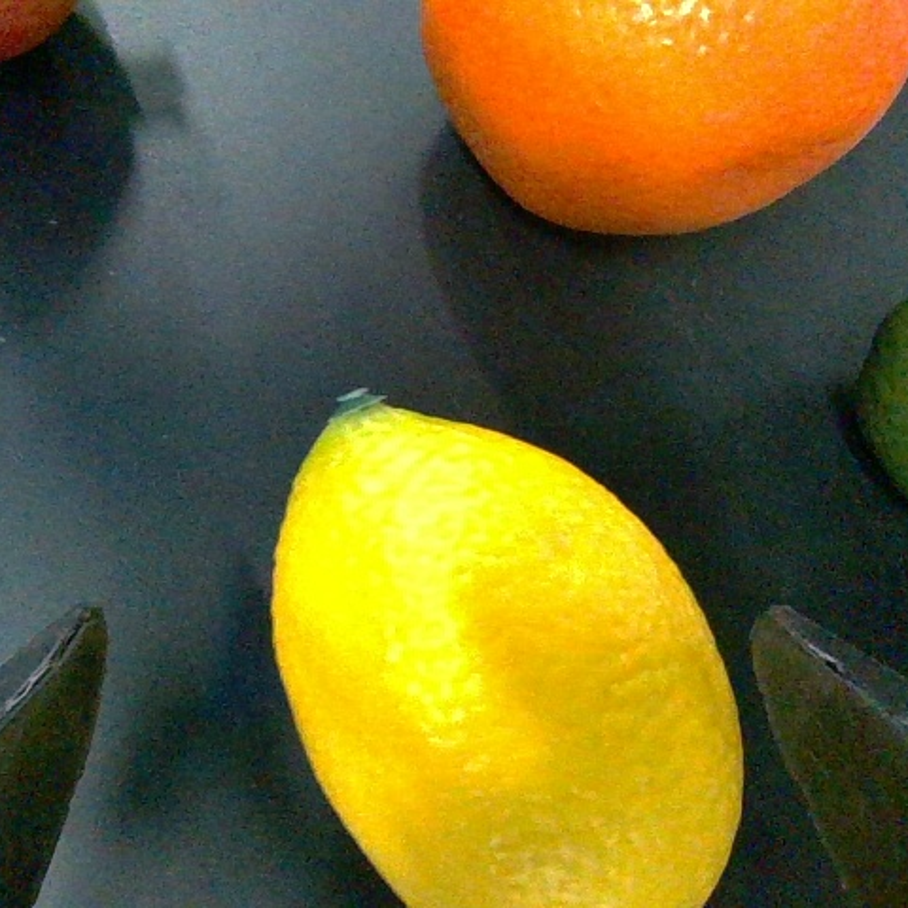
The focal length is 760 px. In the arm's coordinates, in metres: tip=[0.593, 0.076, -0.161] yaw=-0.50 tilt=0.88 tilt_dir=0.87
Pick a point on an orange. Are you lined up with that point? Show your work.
Orange: pixel (664, 95)
Going straight down, the gripper lands at: (421, 632)
Error right in the picture: about 0.036 m
Error up in the picture: about 0.085 m
Picture right, in the arm's axes = (cos(yaw), sin(yaw)) = (cos(-0.50), sin(-0.50)) = (0.878, -0.479)
Picture up, in the arm's axes = (-sin(yaw), cos(yaw)) = (0.479, 0.878)
Move = error right * picture right + error up * picture up = 0.036 * (0.878, -0.479) + 0.085 * (0.479, 0.878) = (0.072, 0.057) m
Goal = tip + move = (0.593, 0.076) + (0.072, 0.057) = (0.665, 0.133) m
Distance to move = sqrt(0.072^2 + 0.057^2) = 0.092 m
Lined up (within 0.02 m)? 0.092 >= 0.02, so no
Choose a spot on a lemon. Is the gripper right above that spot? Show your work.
Lemon: pixel (502, 663)
Going straight down, the gripper lands at: (421, 632)
Error right in the picture: about 0.006 m
Error up in the picture: about -0.005 m
Picture right, in the arm's axes = (cos(yaw), sin(yaw)) = (cos(-0.50), sin(-0.50)) = (0.878, -0.479)
Picture up, in the arm's axes = (-sin(yaw), cos(yaw)) = (0.479, 0.878)
Move = error right * picture right + error up * picture up = 0.006 * (0.878, -0.479) + (-0.005) * (0.479, 0.878) = (0.003, -0.007) m
Goal = tip + move = (0.593, 0.076) + (0.003, -0.007) = (0.596, 0.069) m
Distance to move = sqrt(0.003^2 + (-0.007)^2) = 0.008 m
Lined up (within 0.02 m)? 0.008 < 0.02, so yes
